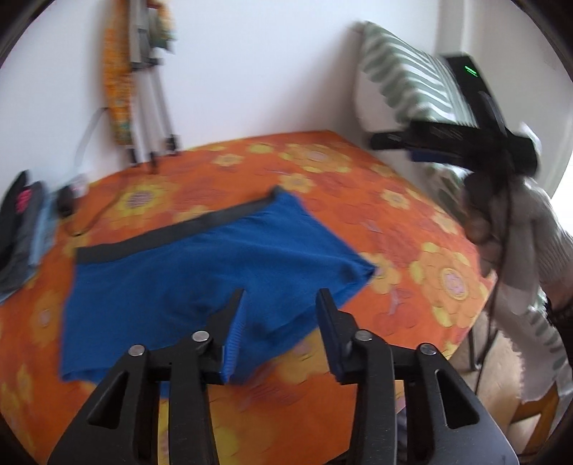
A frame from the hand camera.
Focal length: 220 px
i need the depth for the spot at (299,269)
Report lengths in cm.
26.0 cm

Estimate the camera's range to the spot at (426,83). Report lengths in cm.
41.8 cm

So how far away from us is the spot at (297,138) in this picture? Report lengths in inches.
23.1 in

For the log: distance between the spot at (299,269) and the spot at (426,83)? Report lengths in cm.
65.8 cm

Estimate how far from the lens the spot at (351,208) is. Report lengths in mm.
365 mm

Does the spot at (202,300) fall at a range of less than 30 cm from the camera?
Yes

